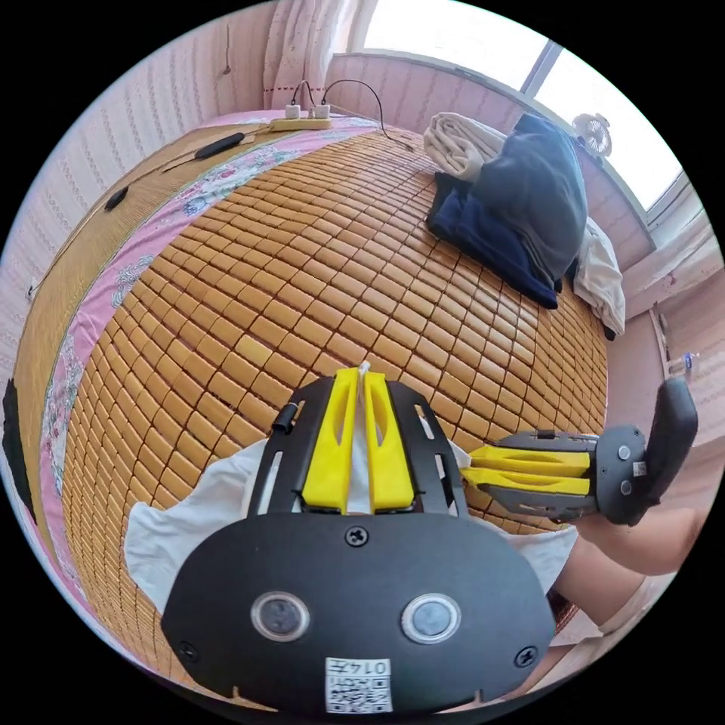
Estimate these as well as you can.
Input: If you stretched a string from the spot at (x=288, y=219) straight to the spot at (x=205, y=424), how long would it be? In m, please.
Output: Looks like 0.262m.
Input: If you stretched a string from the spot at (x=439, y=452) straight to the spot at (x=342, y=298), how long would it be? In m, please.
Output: Looks like 0.177m.
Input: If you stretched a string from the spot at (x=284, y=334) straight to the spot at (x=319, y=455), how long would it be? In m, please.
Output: Looks like 0.145m.
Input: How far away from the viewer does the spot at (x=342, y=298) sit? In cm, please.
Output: Around 20.9cm.
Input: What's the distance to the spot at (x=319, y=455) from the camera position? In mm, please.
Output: It's 73mm away.
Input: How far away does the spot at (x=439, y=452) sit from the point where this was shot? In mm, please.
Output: Roughly 74mm from the viewpoint.
